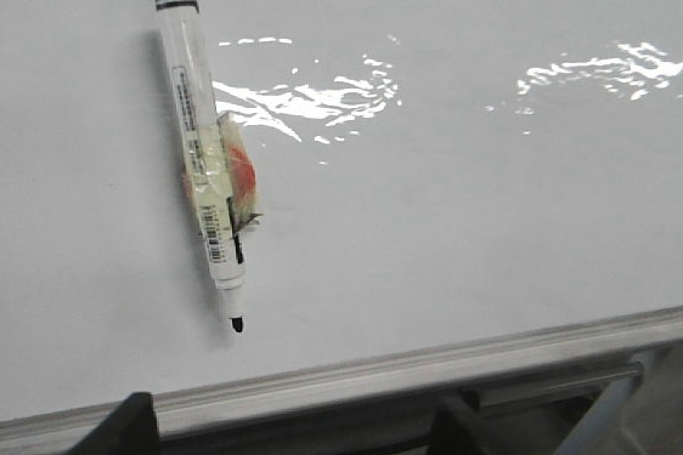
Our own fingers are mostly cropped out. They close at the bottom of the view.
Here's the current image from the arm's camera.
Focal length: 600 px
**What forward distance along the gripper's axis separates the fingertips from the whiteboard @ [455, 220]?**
Close to 176mm.

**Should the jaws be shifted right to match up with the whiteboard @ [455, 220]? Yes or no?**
Yes

